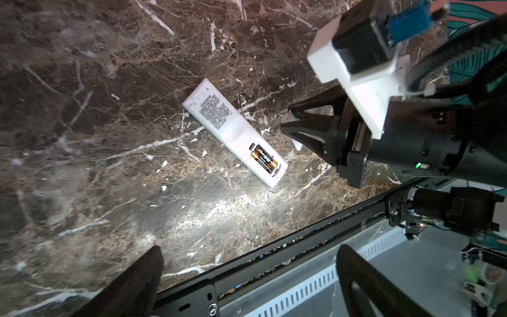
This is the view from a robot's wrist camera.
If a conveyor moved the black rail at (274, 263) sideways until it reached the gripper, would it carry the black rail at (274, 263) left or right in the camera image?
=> left
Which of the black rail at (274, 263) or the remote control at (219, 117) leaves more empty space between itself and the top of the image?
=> the black rail
